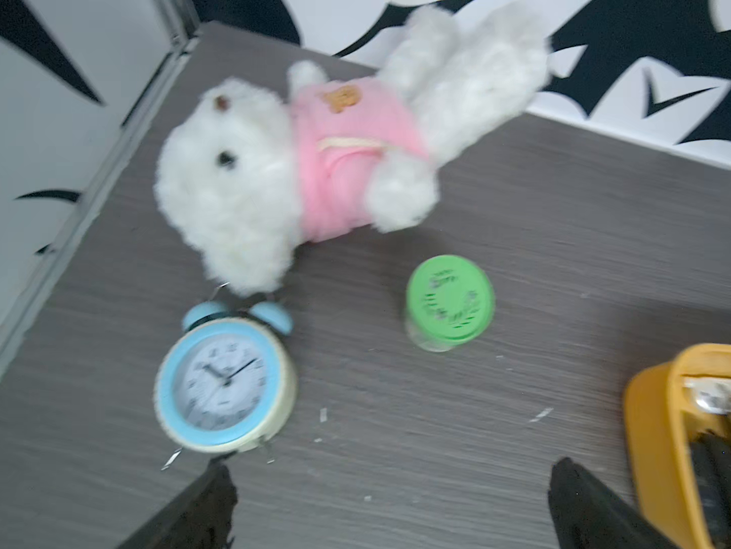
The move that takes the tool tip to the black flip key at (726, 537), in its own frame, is twenty-six centimetres right, eighteen centimetres down and nine centimetres forward.
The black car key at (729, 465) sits thirty-four centimetres from the gripper's fingertips.
